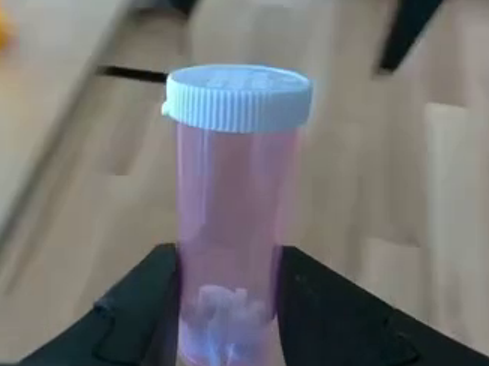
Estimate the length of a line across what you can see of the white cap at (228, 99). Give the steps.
Actual span ≈ 2.5 cm
Edges: (167, 99), (311, 99)
Apparent span = 311 - 167 = 144 px
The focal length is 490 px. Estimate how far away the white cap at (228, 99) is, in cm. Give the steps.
Depth = focal length · actual span / apparent span = 490 · 2.5 / 144 = 8.5 cm
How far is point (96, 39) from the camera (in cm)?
24.0
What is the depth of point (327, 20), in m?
0.48
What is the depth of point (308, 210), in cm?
34.8
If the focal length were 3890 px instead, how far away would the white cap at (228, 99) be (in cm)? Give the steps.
Depth = focal length · actual span / apparent span = 3890 · 2.5 / 144 = 67.5 cm
